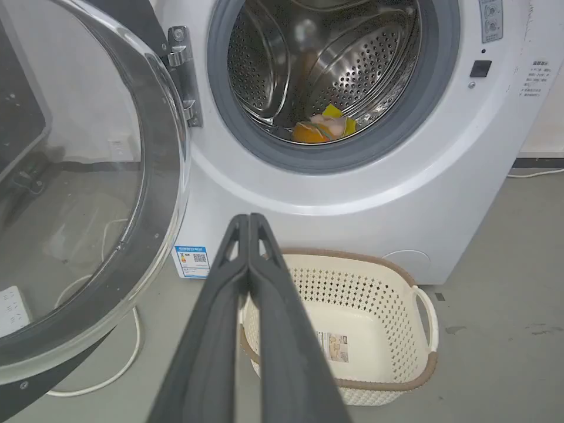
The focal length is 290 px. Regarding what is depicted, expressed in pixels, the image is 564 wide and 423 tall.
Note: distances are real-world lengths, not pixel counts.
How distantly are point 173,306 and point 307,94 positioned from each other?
64.9 cm

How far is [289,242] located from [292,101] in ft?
1.429

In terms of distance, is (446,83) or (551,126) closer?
(446,83)

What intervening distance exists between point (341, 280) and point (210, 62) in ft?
1.573

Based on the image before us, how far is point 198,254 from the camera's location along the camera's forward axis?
625 millimetres

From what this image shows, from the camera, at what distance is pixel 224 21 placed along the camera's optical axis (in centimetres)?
36.3

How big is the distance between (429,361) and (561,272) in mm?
587

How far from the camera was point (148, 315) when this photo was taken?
0.638 meters

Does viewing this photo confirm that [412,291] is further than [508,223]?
No

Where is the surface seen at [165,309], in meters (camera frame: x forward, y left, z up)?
(0.650, 0.272, -0.230)

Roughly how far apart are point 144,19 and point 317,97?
22.17 inches

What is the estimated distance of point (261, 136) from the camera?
480 millimetres

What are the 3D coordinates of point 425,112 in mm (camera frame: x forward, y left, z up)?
(446, -214, 149)

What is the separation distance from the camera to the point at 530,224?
0.886 meters

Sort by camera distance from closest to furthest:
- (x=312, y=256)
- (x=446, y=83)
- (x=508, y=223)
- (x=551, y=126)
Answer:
(x=446, y=83), (x=312, y=256), (x=508, y=223), (x=551, y=126)

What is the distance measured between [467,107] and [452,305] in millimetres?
451

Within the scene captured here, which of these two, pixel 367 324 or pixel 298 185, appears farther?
pixel 367 324

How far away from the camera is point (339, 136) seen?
67.4cm

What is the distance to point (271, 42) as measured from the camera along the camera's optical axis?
27.99 inches

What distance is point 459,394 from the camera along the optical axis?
21.23 inches

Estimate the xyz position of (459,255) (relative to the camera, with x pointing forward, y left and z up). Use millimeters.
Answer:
(620, -361, -91)

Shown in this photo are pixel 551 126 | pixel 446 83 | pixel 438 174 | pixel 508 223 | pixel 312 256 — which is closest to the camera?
pixel 446 83

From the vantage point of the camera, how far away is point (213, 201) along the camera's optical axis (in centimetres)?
53.2
